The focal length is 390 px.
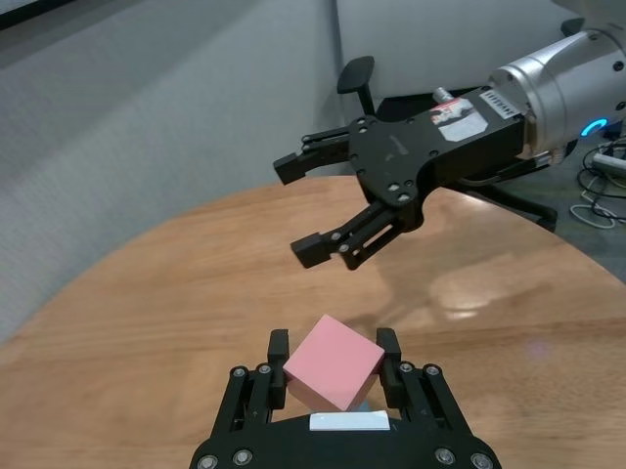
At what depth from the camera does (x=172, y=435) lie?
278mm

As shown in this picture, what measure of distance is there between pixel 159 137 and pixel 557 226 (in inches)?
49.52

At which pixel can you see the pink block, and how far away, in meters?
[333, 362], 0.154 meters

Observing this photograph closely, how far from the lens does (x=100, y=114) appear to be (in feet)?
1.618

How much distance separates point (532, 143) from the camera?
0.711ft

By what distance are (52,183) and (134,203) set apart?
0.120 metres

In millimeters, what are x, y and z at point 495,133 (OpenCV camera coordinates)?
(103, -58, 211)

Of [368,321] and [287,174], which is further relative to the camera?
[368,321]

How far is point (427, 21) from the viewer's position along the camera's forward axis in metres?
1.102

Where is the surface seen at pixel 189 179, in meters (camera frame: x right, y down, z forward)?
(-0.203, -0.101, 0.652)

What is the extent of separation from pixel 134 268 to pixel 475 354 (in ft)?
1.183

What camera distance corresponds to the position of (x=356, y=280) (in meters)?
0.338

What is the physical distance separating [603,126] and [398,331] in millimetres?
184

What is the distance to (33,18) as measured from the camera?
413mm

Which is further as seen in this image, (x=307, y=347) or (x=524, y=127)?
(x=524, y=127)

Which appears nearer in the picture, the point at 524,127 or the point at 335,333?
the point at 335,333

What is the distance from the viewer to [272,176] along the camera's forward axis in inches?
35.93

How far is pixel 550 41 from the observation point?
107.5 cm
